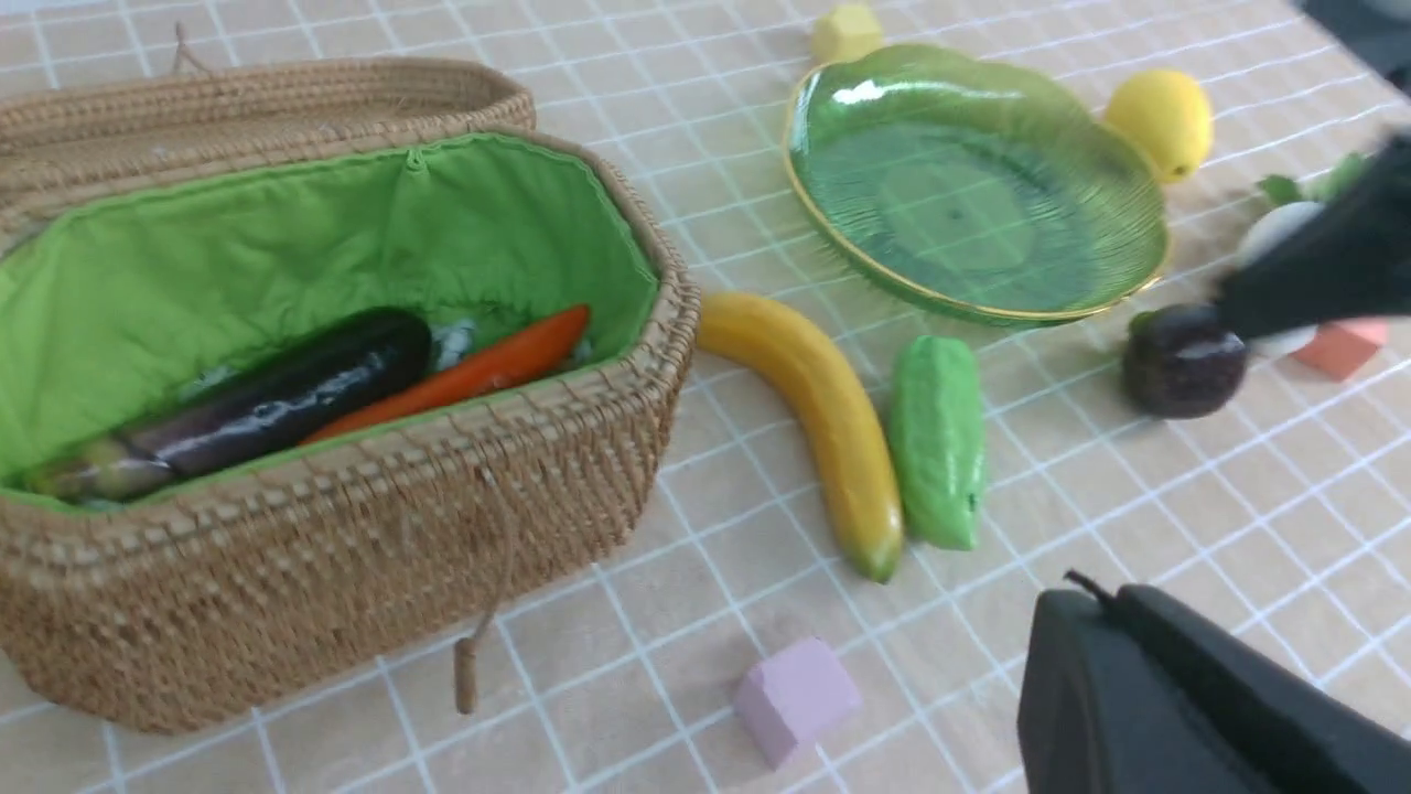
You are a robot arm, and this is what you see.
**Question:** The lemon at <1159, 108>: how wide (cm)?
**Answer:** ~7.4 cm.

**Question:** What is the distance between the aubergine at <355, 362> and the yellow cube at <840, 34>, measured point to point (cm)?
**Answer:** ~42.4 cm.

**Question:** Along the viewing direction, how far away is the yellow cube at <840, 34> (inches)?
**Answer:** ~26.8 in.

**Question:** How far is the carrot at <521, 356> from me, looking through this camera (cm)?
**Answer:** ~43.0 cm.

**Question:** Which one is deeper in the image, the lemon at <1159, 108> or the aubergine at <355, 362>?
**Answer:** The lemon.

